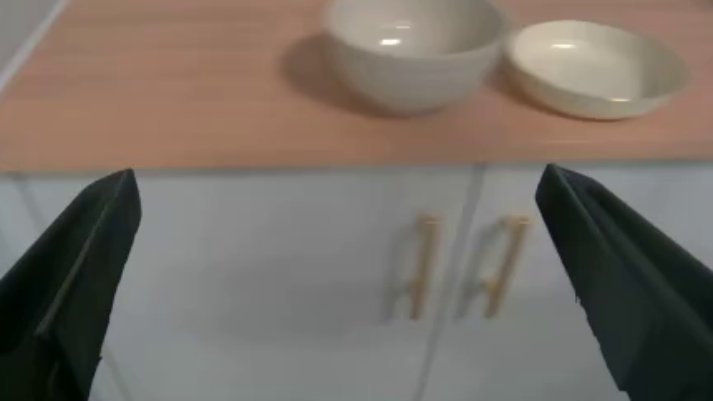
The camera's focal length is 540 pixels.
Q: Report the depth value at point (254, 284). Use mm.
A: 462 mm
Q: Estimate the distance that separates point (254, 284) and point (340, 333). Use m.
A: 0.109 m
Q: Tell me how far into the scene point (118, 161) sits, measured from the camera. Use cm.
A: 35.5 cm
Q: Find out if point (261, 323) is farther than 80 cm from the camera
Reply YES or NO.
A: NO
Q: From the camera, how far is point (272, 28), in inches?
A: 19.0 in
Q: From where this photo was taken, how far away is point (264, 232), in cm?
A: 42.0 cm
